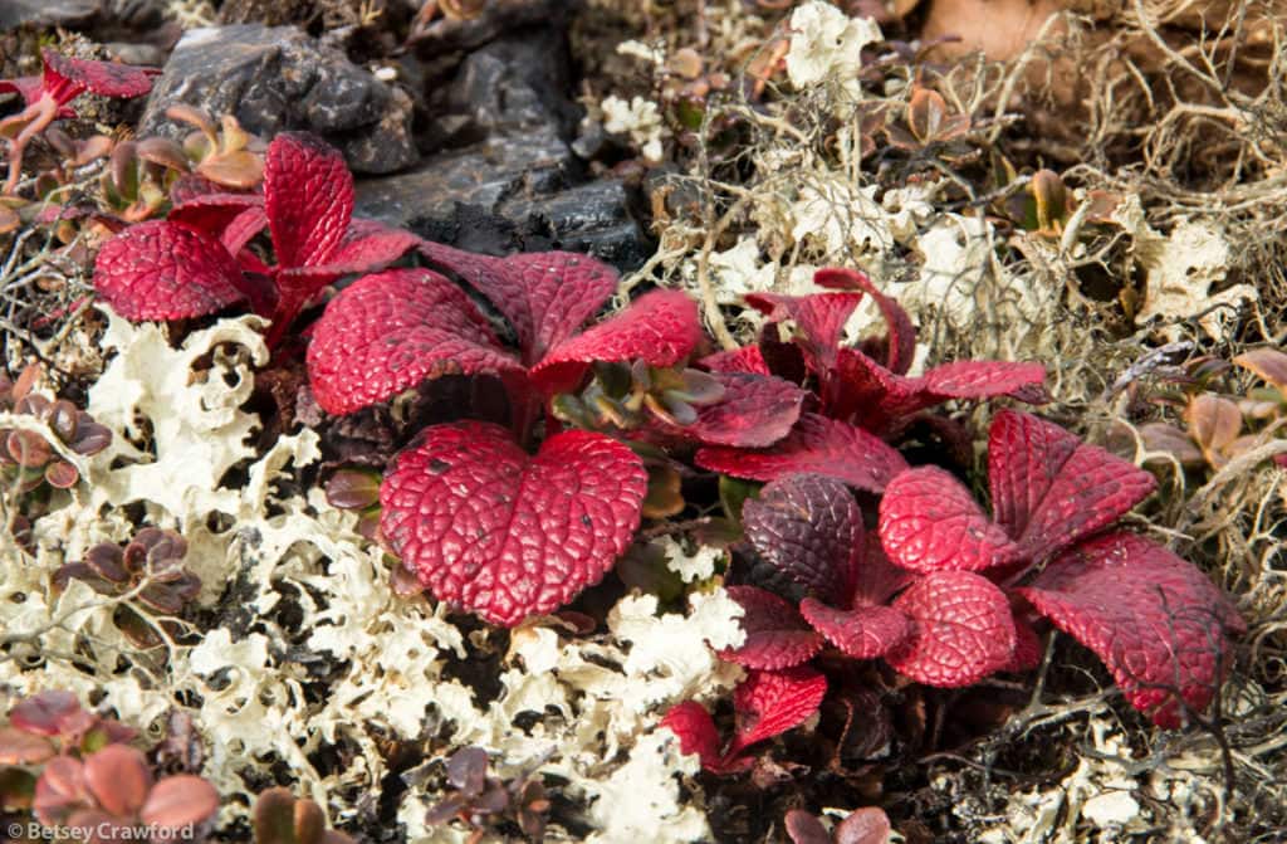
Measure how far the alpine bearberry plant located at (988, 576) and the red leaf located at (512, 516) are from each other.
69 mm
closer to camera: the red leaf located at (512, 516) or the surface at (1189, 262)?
The red leaf located at (512, 516)
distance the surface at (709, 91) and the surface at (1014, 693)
148 mm
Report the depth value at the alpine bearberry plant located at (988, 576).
258 mm
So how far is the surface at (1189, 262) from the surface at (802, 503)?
110 mm
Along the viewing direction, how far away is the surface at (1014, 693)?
262 mm
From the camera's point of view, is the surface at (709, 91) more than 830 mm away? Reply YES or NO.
NO
